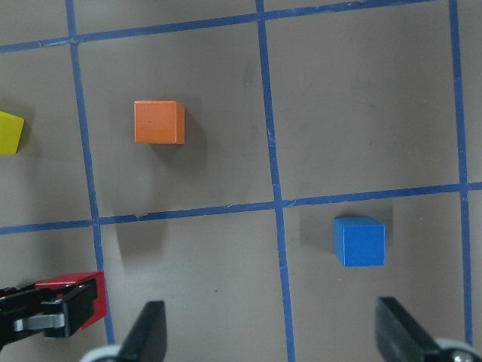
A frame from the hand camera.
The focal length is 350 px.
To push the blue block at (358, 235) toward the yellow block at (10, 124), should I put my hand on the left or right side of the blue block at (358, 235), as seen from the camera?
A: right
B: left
A: right

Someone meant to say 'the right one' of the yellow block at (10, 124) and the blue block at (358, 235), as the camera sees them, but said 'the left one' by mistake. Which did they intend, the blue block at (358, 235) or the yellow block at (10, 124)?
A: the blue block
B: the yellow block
A: the blue block

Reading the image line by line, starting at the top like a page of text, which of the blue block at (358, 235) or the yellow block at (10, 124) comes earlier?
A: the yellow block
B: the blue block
A: the yellow block

